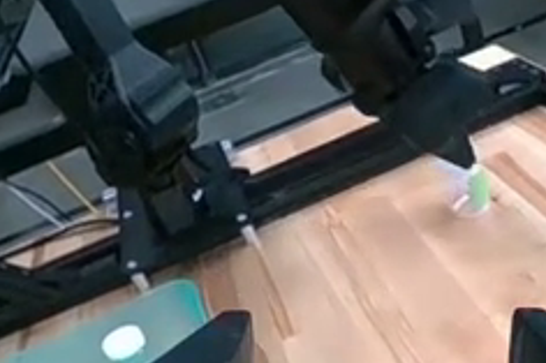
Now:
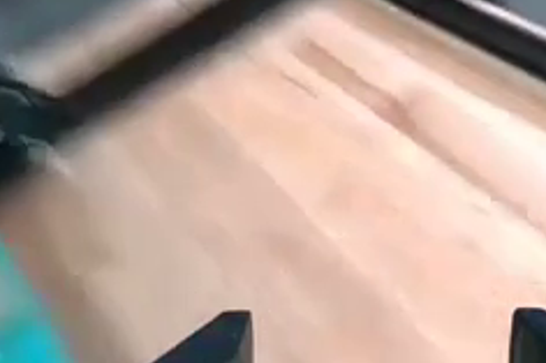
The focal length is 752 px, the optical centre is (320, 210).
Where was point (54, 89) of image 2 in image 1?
[259, 174]
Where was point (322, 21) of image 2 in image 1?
[520, 141]
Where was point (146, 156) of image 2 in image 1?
[336, 241]
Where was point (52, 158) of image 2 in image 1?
[250, 232]
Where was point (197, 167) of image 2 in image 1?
[382, 257]
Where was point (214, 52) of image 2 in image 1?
[410, 157]
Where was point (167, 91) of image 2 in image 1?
[362, 187]
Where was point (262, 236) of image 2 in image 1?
[436, 326]
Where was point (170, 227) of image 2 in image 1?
[349, 306]
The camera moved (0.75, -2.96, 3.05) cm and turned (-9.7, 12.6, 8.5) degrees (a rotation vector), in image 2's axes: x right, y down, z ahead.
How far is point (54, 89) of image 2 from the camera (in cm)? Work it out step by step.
Same point in image 1: (259, 174)
Lens distortion: small
With the camera's turn undone = (259, 174) rotated by (9.7, -12.6, -8.5) degrees = (69, 63)
Disparity in y = 63 − 89 = -26 px
Pixels from centre = 63 − 210 = -147 px
Depth = (focal length × move down − pixels from centre × move ahead) / disparity = (752 × (-2.96) − (-147) × 3.05) / (-26) = (-2225.92 − (-448.35)) / (-26) = -1777.57 / (-26) = 68.4 cm
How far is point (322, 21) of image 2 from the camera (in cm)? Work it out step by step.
Same point in image 1: (520, 141)
Lens distortion: small
With the camera's turn undone = (520, 141) rotated by (9.7, -12.6, -8.5) degrees = (332, -3)
Disparity in y = -3 − 21 = -24 px
Pixels from centre = -3 − 210 = -213 px
Depth = (focal length × move down − pixels from centre × move ahead) / disparity = (752 × (-2.96) − (-213) × 3.05) / (-24) = (-2225.92 − (-649.65)) / (-24) = -1576.27 / (-24) = 65.7 cm
